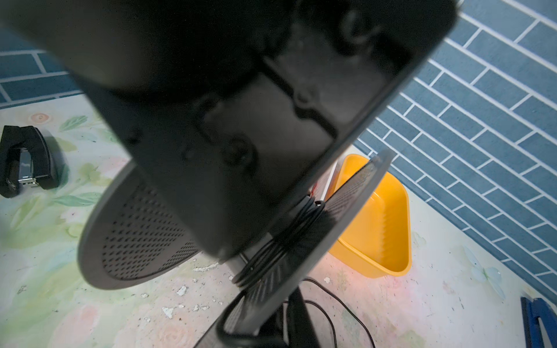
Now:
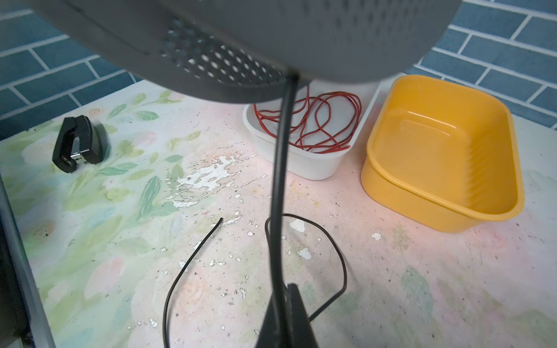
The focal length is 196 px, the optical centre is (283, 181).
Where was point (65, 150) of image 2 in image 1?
[11, 172]
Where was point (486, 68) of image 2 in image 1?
[396, 154]
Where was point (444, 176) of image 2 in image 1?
[370, 233]
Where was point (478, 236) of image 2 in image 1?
[386, 279]
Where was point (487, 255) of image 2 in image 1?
[390, 294]
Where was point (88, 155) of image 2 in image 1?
[43, 181]
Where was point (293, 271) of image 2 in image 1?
hidden
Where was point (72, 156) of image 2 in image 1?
[21, 180]
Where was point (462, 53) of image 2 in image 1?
[385, 140]
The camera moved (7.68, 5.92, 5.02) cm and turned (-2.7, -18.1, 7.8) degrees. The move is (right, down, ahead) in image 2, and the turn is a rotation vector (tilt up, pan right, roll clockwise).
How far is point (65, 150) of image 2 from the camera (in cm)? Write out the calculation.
Same point in image 1: (11, 172)
Lens distortion: small
With the camera's turn undone = (11, 172) rotated by (2.7, 18.1, -7.8) degrees = (140, 190)
Disparity in x = 140 - 65 = 75 px
Pixels from centre = 140 - 283 = -143 px
Depth = (focal length × move right - pixels from centre × move ahead) / disparity = (196 × 7.68 - (-143) × 5.02) / 75 = (1505.28 - (-717.86)) / 75 = 2223.14 / 75 = 29.6 cm
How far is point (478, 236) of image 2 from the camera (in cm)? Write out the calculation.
Same point in image 1: (386, 279)
Lens distortion: small, but non-square pixels can throw off triangulation
Estimated depth ≈ 25.0 cm
